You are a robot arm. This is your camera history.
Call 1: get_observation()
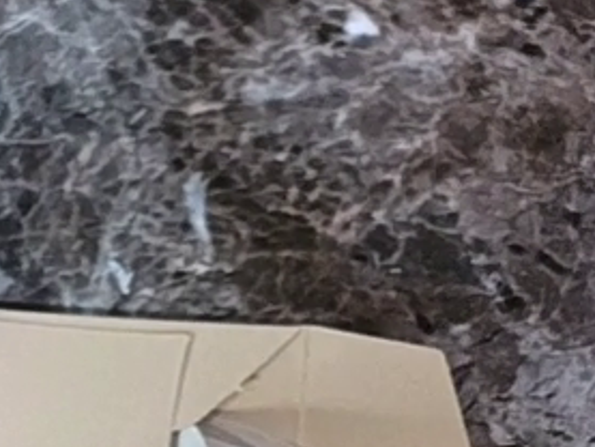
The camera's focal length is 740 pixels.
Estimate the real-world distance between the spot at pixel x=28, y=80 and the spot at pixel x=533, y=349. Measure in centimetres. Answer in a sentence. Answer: The distance is about 8 cm.
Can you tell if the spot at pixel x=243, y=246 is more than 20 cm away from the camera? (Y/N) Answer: N.
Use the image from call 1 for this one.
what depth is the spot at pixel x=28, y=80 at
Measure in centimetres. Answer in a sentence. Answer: That's 9 cm.
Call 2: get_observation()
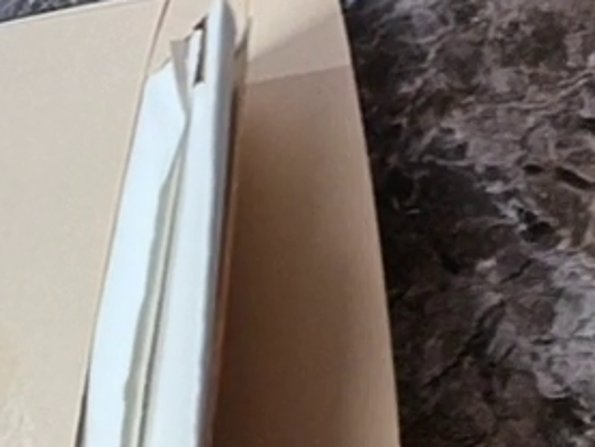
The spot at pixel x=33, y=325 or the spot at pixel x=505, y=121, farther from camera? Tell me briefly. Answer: The spot at pixel x=33, y=325.
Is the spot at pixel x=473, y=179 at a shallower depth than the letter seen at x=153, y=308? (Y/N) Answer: Y.
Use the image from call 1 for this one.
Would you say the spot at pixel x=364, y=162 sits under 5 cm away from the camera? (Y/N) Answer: N.
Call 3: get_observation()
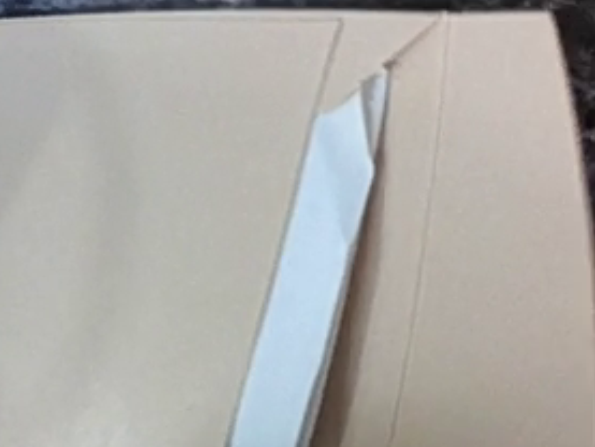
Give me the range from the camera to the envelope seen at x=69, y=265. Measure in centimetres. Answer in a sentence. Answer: That's 12 cm.
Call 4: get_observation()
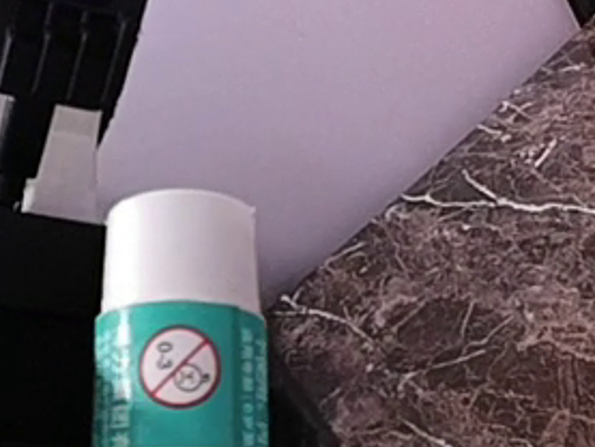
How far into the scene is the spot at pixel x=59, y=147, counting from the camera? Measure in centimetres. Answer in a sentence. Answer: Its depth is about 16 cm.
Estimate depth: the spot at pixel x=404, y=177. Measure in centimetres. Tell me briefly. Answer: Depth: 81 cm.
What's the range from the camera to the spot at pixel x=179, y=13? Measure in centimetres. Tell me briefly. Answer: 68 cm or so.
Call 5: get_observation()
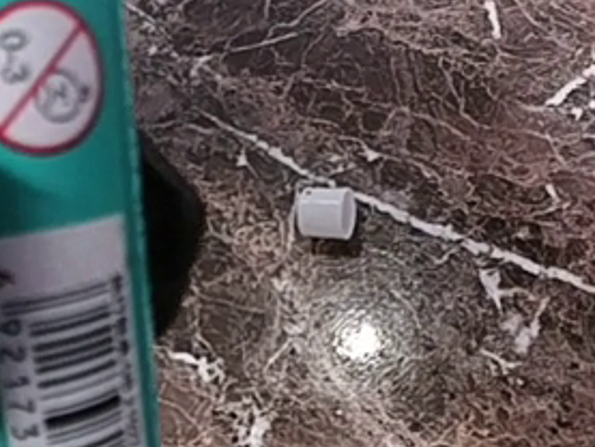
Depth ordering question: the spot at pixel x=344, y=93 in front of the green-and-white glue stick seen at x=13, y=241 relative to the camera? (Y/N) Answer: N.
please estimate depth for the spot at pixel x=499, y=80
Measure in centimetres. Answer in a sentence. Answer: The camera is 38 cm from the spot at pixel x=499, y=80.
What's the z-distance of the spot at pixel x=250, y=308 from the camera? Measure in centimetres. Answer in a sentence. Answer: I'd estimate 35 cm.
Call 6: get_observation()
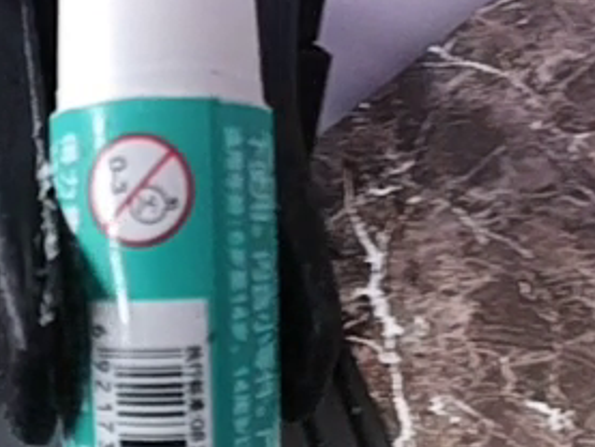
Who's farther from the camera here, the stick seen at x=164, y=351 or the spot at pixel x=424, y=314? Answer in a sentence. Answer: The spot at pixel x=424, y=314 is the more distant one.
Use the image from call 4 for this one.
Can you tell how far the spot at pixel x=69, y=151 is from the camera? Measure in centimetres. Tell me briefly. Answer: Depth: 16 cm.
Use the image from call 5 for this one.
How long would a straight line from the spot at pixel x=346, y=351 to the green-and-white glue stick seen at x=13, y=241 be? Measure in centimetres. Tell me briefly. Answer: Estimated: 29 cm.
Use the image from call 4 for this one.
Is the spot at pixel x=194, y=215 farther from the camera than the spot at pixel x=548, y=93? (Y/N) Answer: N.
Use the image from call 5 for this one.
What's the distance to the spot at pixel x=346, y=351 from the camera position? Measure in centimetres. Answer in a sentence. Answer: It's about 32 cm away.
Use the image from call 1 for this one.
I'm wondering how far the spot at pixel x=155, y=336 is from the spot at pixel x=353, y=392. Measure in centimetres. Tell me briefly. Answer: roughly 3 cm
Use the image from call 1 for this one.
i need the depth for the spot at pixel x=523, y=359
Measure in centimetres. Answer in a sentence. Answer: It's 9 cm away.
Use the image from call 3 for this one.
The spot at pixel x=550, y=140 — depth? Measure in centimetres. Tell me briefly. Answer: Roughly 9 cm.
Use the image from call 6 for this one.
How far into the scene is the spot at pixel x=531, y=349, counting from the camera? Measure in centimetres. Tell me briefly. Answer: Roughly 39 cm.
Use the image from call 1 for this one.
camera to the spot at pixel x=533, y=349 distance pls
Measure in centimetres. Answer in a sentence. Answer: Its depth is about 9 cm.
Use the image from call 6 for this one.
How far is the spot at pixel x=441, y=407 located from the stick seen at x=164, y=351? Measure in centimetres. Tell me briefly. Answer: Looks like 36 cm.
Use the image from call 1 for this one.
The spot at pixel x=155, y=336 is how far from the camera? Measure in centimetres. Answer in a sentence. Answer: I'd estimate 10 cm.
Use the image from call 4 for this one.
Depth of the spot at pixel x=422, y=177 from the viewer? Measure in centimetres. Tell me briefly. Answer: Roughly 78 cm from the viewpoint.
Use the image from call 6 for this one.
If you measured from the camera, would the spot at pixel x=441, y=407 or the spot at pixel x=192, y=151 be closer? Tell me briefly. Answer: the spot at pixel x=192, y=151
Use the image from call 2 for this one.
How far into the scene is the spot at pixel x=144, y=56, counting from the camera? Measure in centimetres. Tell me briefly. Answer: Estimated at 12 cm.
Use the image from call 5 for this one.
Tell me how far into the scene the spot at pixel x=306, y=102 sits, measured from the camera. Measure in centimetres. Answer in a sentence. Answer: I'd estimate 41 cm.
